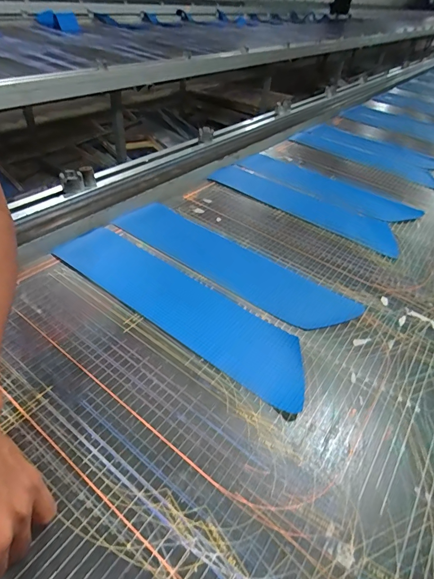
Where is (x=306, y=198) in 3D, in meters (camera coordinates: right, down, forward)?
(0.190, -0.193, 0.726)

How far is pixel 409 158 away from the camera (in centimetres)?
92.4

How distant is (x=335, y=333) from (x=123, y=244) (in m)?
0.35

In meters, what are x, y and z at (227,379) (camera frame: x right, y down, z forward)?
(0.011, 0.104, 0.384)

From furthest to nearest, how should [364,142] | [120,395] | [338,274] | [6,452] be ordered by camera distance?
[364,142] > [338,274] > [120,395] > [6,452]

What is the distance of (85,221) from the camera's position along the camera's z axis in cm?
58.4

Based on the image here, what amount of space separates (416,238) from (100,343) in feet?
2.00

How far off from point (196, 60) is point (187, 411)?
1533 millimetres

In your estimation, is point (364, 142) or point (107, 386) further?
point (364, 142)

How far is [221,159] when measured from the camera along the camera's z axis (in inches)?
32.48

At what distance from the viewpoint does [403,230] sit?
2.208ft

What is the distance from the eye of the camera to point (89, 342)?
401 mm

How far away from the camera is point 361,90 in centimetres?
150.1

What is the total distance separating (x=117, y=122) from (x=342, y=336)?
148.5 cm

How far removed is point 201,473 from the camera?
0.31 meters

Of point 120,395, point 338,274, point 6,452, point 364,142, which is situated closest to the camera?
point 6,452

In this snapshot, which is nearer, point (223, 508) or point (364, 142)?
point (223, 508)

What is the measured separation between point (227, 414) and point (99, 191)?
46.8cm

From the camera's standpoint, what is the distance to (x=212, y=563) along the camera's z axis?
259 millimetres

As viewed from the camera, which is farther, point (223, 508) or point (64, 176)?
point (64, 176)

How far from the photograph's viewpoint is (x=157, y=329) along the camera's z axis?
426 mm

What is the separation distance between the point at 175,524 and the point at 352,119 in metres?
1.33

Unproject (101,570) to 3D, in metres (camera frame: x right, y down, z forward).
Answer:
(-0.088, 0.214, 0.250)
